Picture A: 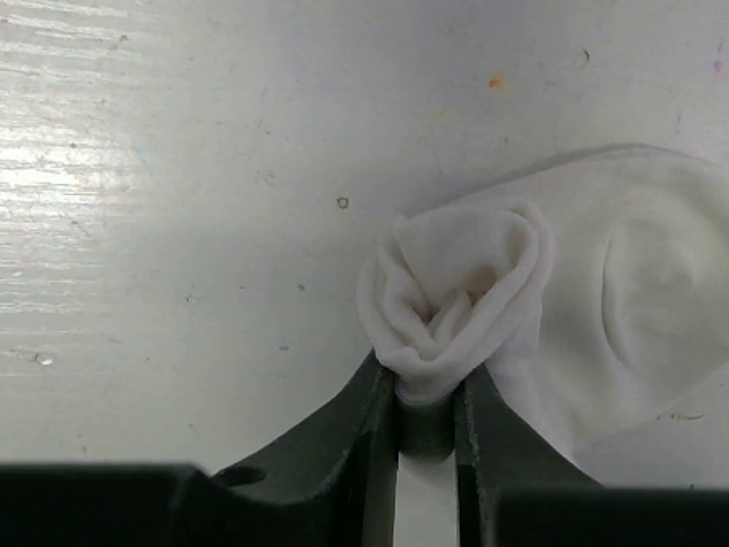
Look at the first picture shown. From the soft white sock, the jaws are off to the left as seen in the photo.
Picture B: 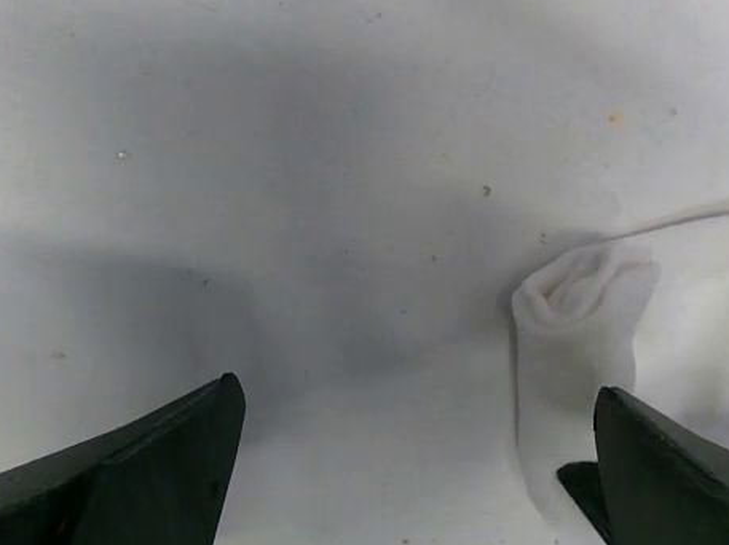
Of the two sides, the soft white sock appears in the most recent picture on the right.
